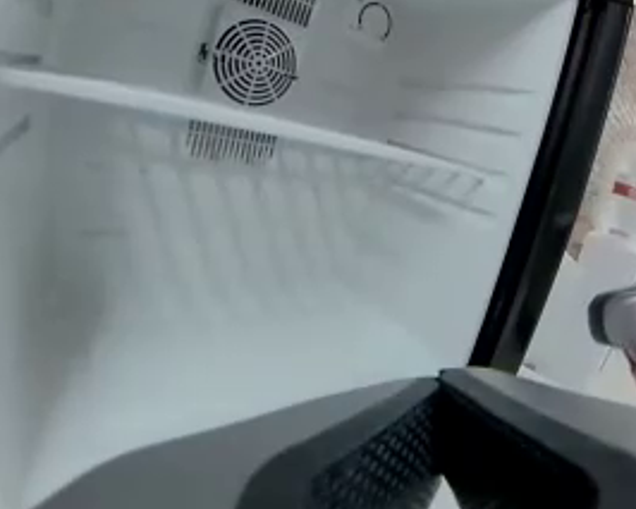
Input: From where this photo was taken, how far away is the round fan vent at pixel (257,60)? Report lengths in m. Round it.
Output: The round fan vent at pixel (257,60) sits about 0.31 m away.
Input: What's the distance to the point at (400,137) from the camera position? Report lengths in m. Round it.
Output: Somewhere near 0.38 m.
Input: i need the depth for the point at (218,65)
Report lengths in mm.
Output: Somewhere near 296 mm.
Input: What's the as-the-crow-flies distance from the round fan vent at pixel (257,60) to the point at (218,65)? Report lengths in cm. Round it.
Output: Straight line: 4 cm.
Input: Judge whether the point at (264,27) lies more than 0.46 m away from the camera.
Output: no
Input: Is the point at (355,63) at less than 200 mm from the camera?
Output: no
